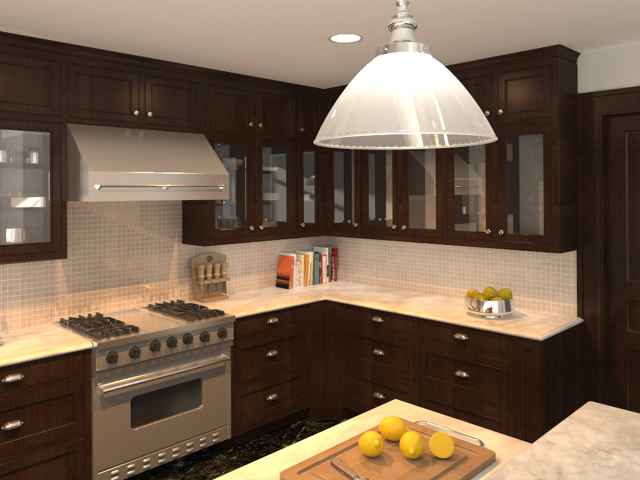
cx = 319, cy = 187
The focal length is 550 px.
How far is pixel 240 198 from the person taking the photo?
4.10 meters

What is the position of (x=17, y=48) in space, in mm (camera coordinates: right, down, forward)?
(-1664, -766, 3033)

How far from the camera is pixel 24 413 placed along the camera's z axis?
2774mm

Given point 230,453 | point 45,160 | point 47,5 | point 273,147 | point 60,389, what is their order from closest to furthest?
1. point 47,5
2. point 60,389
3. point 45,160
4. point 230,453
5. point 273,147

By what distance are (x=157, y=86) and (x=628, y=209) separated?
3087 millimetres

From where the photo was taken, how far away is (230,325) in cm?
359

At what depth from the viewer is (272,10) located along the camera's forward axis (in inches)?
105

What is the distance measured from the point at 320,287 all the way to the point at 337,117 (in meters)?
3.88

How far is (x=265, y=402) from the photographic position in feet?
12.7

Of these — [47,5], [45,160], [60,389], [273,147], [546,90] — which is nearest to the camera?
[47,5]

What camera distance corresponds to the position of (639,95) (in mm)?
3275

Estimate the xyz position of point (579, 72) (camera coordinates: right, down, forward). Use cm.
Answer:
(166, -74, 352)

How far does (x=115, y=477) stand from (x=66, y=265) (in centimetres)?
128

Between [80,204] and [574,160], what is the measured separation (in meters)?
3.17

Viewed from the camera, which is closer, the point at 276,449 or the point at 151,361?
the point at 151,361

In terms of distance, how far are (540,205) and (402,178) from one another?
1063mm

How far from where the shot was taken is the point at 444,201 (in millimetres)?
3884

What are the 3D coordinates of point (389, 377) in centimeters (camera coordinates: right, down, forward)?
(48, 132, 385)

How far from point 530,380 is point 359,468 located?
6.28ft

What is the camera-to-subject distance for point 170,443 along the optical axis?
332 cm

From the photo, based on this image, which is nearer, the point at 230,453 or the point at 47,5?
the point at 47,5

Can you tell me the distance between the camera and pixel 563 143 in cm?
336

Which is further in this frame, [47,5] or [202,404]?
[202,404]
